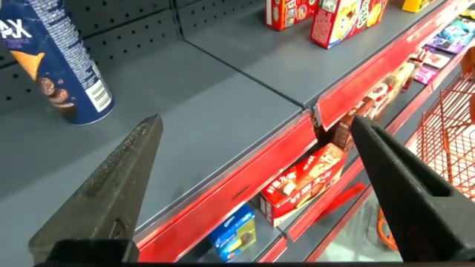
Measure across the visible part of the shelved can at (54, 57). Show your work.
Physical size ≈ 6.3 cm
Edge pixels: (26, 72), (83, 43)
Apparent size = √((83 − 26)² + (72 − 43)²) = 64 px
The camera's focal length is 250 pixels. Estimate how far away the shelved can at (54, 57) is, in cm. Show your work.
Distance = focal length × physical size ÷ apparent size = 250 × 6.3 ÷ 64 = 24.6 cm
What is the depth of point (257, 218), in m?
0.631
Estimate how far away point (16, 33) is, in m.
0.225
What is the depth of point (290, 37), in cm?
42.6
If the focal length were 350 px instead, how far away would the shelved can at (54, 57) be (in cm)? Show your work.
Distance = focal length × physical size ÷ apparent size = 350 × 6.3 ÷ 64 = 34.5 cm
